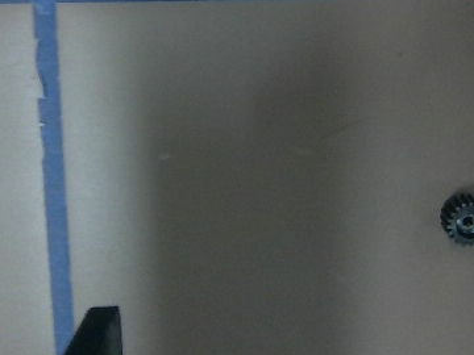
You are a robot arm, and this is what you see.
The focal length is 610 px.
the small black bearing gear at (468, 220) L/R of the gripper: Right
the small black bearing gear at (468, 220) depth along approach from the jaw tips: 11.9 centimetres
